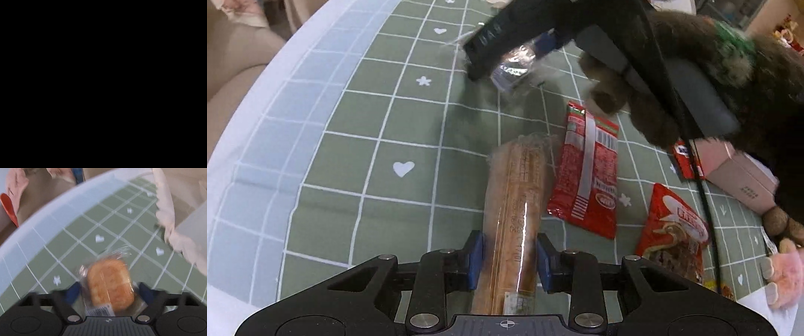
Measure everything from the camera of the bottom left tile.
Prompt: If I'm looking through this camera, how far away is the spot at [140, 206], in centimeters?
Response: It's roughly 25.1 centimeters from the lens.

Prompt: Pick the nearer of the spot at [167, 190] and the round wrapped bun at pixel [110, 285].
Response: It's the round wrapped bun at pixel [110, 285].

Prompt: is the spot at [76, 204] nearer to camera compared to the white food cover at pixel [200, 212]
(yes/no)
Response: No.

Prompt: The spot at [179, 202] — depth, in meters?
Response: 0.266 meters, roughly.

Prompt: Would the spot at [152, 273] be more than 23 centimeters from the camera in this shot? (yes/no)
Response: No.

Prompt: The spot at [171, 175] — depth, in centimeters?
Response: I'd estimate 34.6 centimeters.

